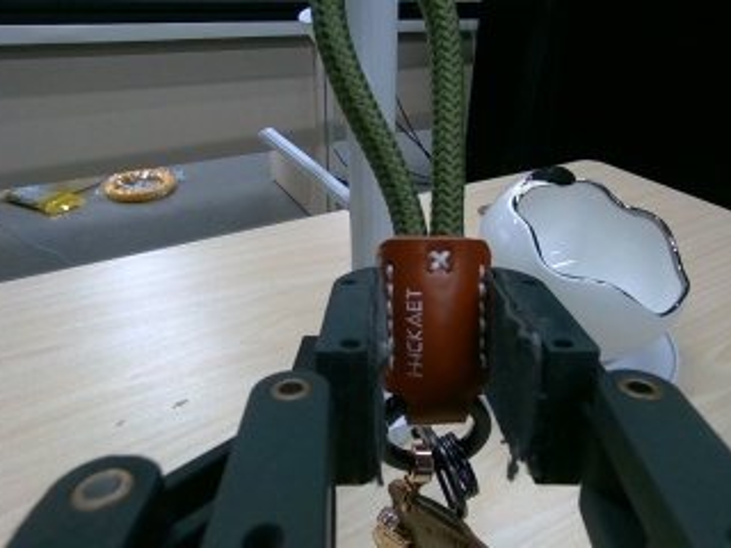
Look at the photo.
With pixel column 668, row 275 as zero, what's the depth of pixel column 62, row 53 (millimetres)?
=> 953
Can you tell how far pixel column 113, row 430 is from the camera (millimetres)?
=> 289
Is pixel column 597, row 434 out past 200 mm from the camera? (yes/no)
=> no
Please give distance of pixel column 467, row 377 from pixel column 533, row 92. In millimetres, please.
=> 1472
What's the distance to pixel column 533, row 92 from the camera position (millimetres)?
=> 1382
Find the depth of pixel column 467, row 377. In millimetres, please.
=> 91
How far away does pixel column 254, row 275 sit from the point where this was shot (millimetres)?
=> 429
what is distance between pixel column 254, row 275 and pixel column 62, row 53
In millimetres, please.
=> 1190
